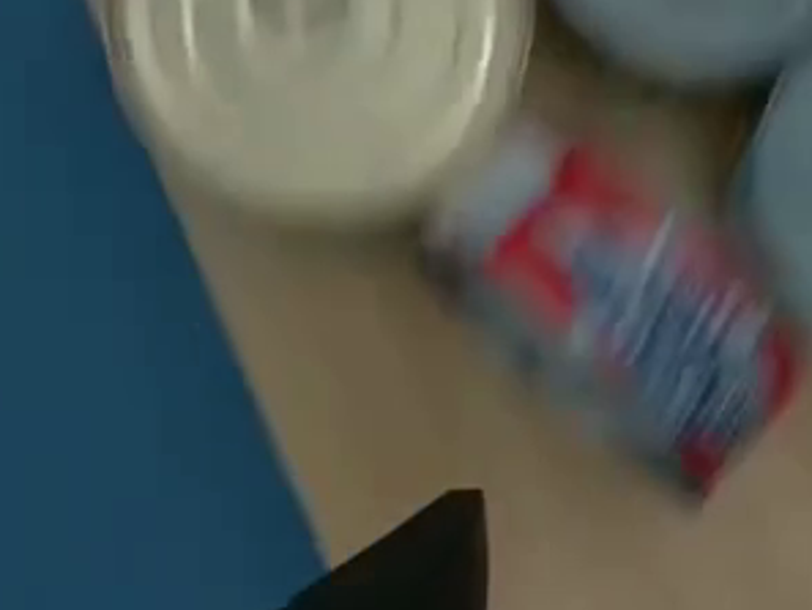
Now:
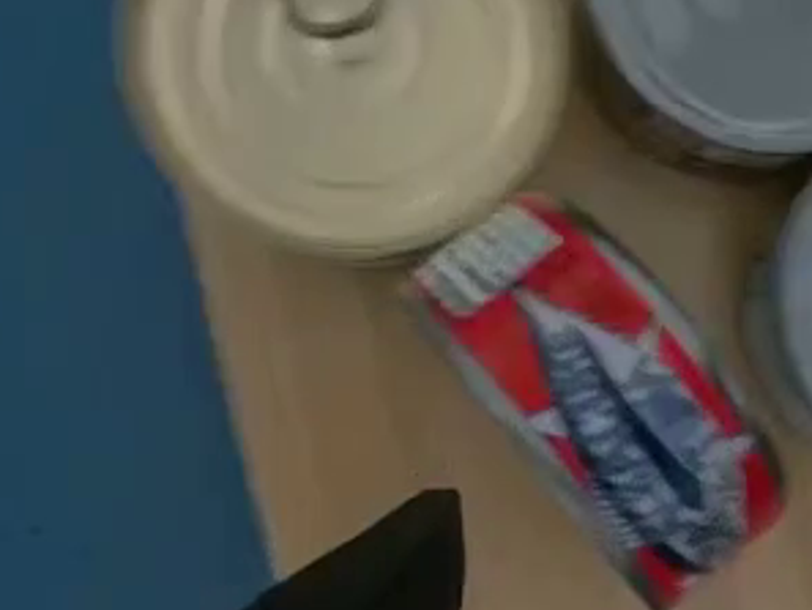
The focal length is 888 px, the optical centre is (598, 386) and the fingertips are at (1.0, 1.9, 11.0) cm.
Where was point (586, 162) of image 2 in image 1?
[555, 103]
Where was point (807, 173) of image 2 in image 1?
[768, 88]
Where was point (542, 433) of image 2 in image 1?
[567, 356]
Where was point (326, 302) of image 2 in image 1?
[329, 276]
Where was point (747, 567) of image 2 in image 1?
[769, 451]
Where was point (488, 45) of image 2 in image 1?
out of view
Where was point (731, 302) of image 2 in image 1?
[711, 216]
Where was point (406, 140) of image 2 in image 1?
[394, 95]
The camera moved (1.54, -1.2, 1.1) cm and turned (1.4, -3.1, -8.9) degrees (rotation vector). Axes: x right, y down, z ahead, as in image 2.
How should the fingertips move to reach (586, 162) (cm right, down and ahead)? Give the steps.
In image 1: (555, 103)
Lens distortion: small
Corrected for the turn = (555, 103) rotated by (-1.4, 3.1, 8.9) degrees = (645, 127)
Shift in x = 645 − 586 = 59 px
Pixels from centre = 645 − 598 = 47 px
Depth = (focal length × move right − pixels from centre × move ahead) / shift = (888 × 1.54 − 47 × 1.1) / 59 = (1367.52 − 51.7) / 59 = 1315.82 / 59 = 22.3 cm
Right of the camera = (x − centre x) × depth / focal length = (586 − 598) × 22.3 / 888 = -0.3 cm
Down from the camera = (y − centre y) × depth / focal length = (162 − 386) × 22.3 / 888 = -5.6 cm
From the fingertips = (right, down, depth) − fingertips = (-0.3, -5.6, 22.3) − (1.0, 1.9, 11.0) = (-1.3, -7.5, 11.3) cm
Is that point where the fingertips would close? no
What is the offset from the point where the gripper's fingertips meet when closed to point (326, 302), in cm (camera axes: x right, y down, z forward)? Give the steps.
In image 1: (329, 276)
Lens distortion: small
Corrected for the turn = (329, 276) rotated by (-1.4, 3.1, 8.9) degrees = (399, 263)
Shift in x = 399 − 326 = 73 px
Pixels from centre = 399 − 598 = -199 px
Depth = (focal length × move right − pixels from centre × move ahead) / shift = (888 × 1.54 − (-199) × 1.1) / 73 = (1367.52 − (-218.9)) / 73 = 1586.42 / 73 = 21.7 cm
Right of the camera = (x − centre x) × depth / focal length = (326 − 598) × 21.7 / 888 = -6.6 cm
Down from the camera = (y − centre y) × depth / focal length = (302 − 386) × 21.7 / 888 = -2.1 cm
From the fingertips = (right, down, depth) − fingertips = (-6.6, -2.1, 21.7) − (1.0, 1.9, 11.0) = (-7.6, -4.0, 10.7) cm
Is that point where the fingertips would close? no
